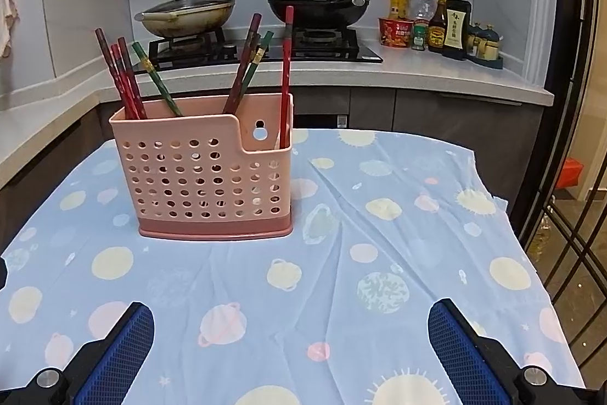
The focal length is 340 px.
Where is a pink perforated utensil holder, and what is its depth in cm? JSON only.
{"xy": [208, 175], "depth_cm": 33.1}
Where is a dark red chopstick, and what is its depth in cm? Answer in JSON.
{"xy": [290, 11], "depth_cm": 31.5}
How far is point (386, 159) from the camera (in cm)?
51.7
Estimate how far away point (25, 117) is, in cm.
64.9
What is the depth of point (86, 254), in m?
0.351
